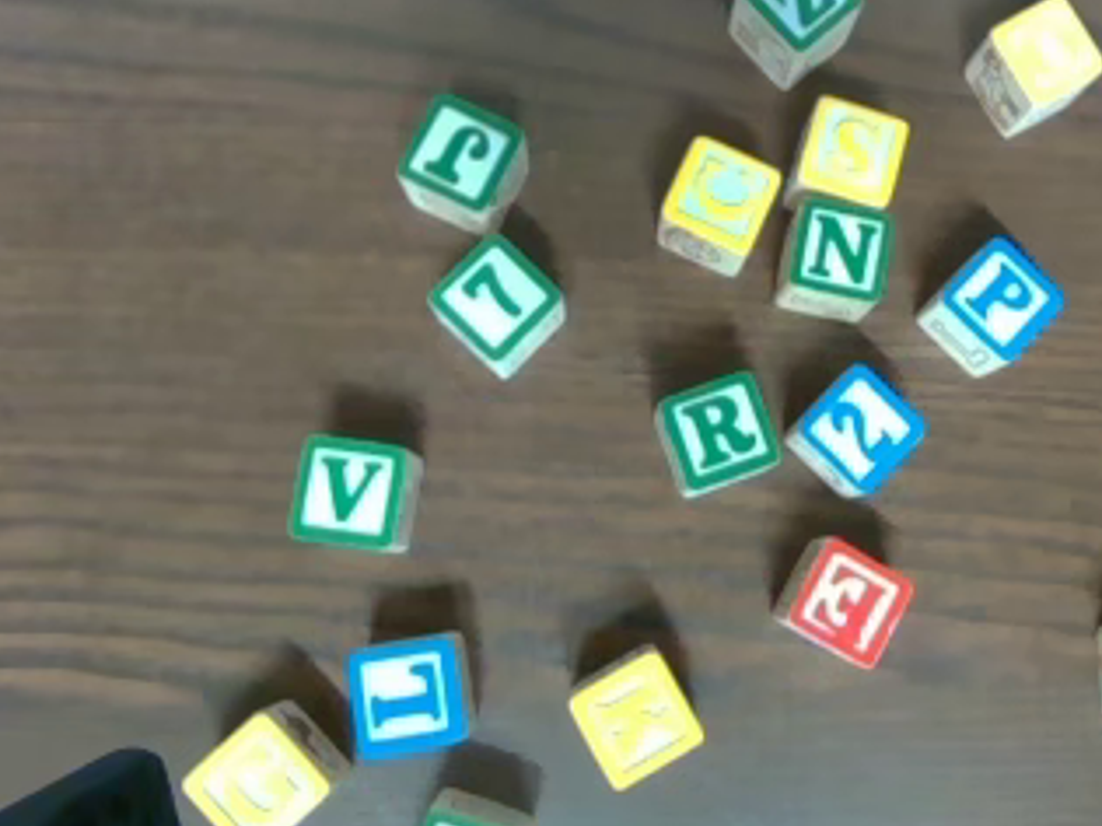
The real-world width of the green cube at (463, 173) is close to 3 cm.
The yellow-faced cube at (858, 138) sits 36 cm from the camera.
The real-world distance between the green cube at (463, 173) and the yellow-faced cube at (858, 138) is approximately 12 cm.
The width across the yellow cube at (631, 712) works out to 3 cm.
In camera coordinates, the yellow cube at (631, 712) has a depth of 33 cm.
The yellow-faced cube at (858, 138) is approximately 3 cm in width.
